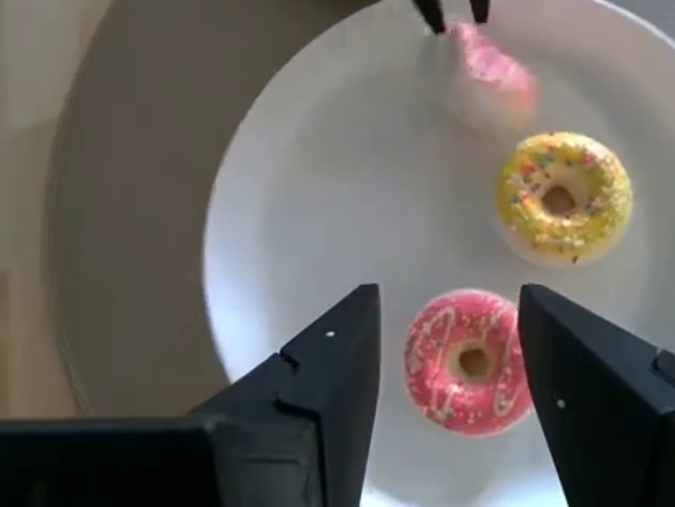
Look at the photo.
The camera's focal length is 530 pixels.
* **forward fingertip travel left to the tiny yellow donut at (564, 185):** 8 centimeters
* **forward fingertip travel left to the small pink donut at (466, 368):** 5 centimeters
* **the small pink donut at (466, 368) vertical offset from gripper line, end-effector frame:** 5 centimeters down
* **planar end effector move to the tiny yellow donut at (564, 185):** 4 centimeters right, 0 centimeters up
